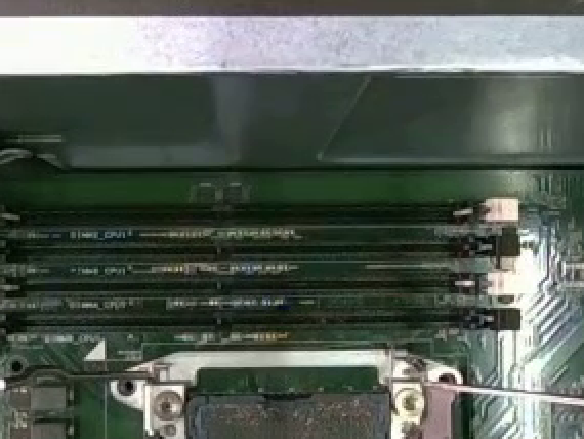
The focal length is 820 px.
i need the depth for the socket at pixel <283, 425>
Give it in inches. 9.3 inches
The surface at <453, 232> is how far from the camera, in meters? 0.240 meters
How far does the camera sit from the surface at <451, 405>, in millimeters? 240 millimeters
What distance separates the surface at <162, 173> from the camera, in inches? 9.5 inches
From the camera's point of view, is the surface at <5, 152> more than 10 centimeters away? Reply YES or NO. YES
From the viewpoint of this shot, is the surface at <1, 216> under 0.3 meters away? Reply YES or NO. YES
